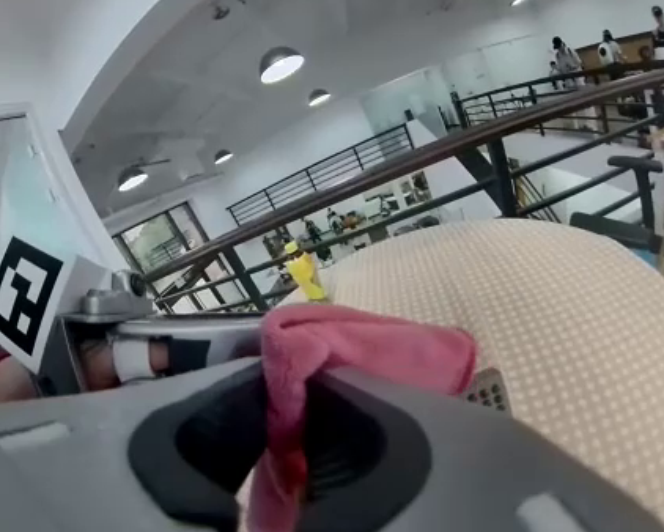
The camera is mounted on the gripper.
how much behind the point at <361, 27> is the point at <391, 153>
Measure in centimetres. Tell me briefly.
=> Around 251 centimetres, I think.
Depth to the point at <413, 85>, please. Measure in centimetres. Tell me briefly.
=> Around 581 centimetres.
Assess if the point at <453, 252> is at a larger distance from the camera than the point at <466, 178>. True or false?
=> False.
